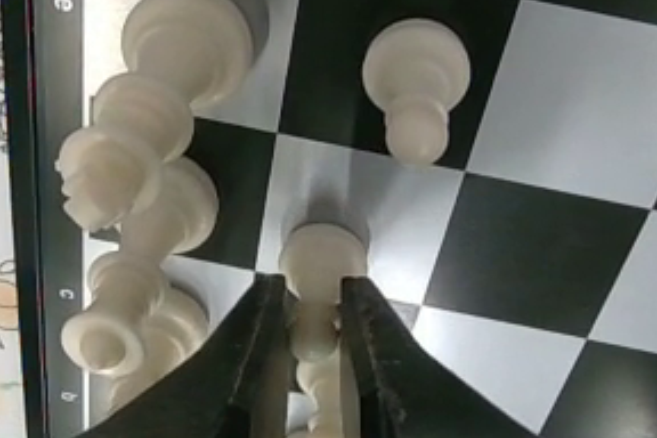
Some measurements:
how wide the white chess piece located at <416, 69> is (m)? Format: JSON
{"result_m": 0.014}
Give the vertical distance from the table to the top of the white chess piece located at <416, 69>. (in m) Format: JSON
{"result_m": 0.040}
